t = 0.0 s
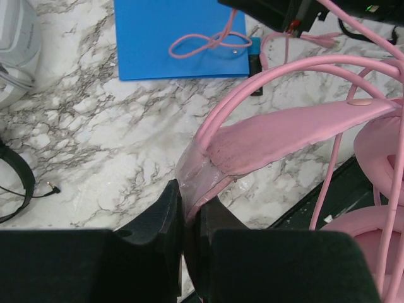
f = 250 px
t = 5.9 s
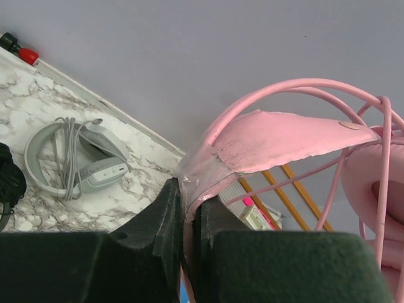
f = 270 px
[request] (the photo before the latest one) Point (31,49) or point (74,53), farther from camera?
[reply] point (74,53)
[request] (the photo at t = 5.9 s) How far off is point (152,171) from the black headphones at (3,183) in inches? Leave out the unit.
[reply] 14.1
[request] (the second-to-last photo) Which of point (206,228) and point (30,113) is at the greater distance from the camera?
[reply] point (30,113)
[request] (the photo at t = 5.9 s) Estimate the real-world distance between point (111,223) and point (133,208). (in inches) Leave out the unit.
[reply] 2.7
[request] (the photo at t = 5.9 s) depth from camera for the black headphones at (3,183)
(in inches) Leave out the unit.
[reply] 17.9
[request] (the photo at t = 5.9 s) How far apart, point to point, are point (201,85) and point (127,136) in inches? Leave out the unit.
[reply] 10.2
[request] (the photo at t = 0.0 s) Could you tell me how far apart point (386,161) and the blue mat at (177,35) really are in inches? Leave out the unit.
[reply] 14.9
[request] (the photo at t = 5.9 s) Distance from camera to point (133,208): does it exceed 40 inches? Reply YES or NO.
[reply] NO
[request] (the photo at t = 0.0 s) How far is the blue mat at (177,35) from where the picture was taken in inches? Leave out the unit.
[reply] 17.0
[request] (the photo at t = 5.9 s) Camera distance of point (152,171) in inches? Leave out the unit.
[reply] 29.5
